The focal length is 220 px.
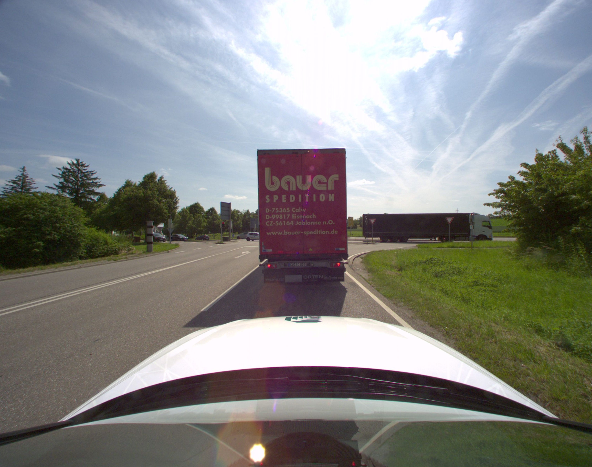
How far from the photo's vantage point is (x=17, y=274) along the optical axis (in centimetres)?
835

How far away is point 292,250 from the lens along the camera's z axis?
21.0 feet

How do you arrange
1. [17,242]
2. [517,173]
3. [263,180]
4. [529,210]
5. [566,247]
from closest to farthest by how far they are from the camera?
[263,180] → [566,247] → [529,210] → [517,173] → [17,242]

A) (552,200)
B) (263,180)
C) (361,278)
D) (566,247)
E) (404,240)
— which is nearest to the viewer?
(263,180)

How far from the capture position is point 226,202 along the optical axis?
119 ft

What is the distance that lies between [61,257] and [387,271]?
64.9 feet

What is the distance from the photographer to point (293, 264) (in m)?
6.63

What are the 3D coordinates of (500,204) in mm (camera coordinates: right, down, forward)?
(10584, -1438, 11696)

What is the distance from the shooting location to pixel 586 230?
7523 millimetres

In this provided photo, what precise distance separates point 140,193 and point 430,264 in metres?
32.2

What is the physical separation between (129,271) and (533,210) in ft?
57.9

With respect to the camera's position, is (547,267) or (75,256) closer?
(547,267)

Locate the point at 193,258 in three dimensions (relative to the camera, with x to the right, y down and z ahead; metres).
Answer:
(-6.51, 1.59, 13.54)

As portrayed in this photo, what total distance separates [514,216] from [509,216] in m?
0.29

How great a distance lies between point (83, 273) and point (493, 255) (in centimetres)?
1959

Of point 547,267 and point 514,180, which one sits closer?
point 547,267

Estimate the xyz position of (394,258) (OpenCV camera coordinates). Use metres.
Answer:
(6.15, 1.66, 14.47)

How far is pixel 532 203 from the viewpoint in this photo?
10.2 metres

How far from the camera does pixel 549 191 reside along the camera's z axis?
29.9ft

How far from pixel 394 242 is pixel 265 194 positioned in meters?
26.2

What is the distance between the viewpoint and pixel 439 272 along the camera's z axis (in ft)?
29.6

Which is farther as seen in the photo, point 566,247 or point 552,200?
point 552,200

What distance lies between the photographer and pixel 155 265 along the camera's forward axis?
10.6 metres
